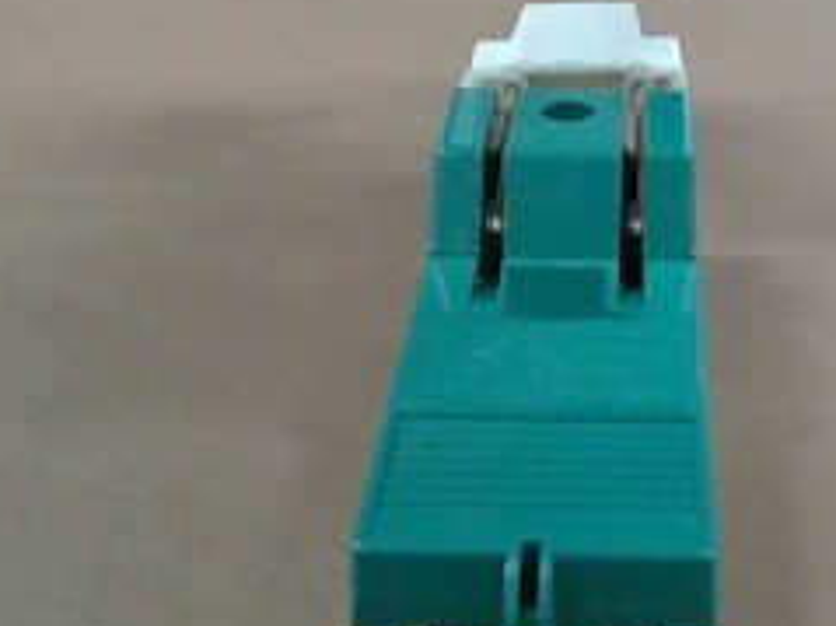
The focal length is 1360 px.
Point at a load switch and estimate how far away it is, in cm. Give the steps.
Position in the image: (540, 400)
Edges: (397, 367), (708, 367)
Size in the image = 708 − 397 = 311 px
Actual size ≈ 4.2 cm
Distance from the camera = focal length × actual size / size in the image = 1360 × 4.2 / 311 = 18.4 cm
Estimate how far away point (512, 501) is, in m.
0.16
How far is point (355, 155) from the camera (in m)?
0.32
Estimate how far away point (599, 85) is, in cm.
23.3
